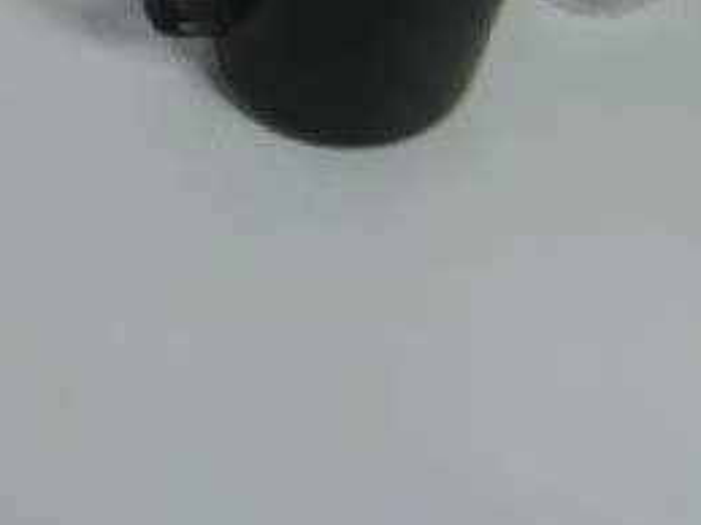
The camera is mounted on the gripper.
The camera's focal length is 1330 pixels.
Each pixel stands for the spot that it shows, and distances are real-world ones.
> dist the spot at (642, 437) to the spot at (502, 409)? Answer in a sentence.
Measured point to point, the spot at (642, 437) and the spot at (502, 409) are 4.3cm apart.
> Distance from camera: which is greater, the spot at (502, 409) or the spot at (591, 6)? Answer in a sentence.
Ranking the spot at (502, 409) and the spot at (591, 6) by depth, the farther comes out as the spot at (591, 6).
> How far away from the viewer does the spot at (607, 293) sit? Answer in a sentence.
The camera is separated from the spot at (607, 293) by 43.8cm.
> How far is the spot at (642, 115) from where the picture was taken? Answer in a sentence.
The spot at (642, 115) has a depth from the camera of 48.4cm.
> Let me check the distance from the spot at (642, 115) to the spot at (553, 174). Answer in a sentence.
The segment joining the spot at (642, 115) and the spot at (553, 174) has a length of 4.5cm.
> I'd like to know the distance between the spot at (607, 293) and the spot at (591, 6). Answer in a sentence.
Taking depth into account, the spot at (607, 293) and the spot at (591, 6) are 11.8cm apart.
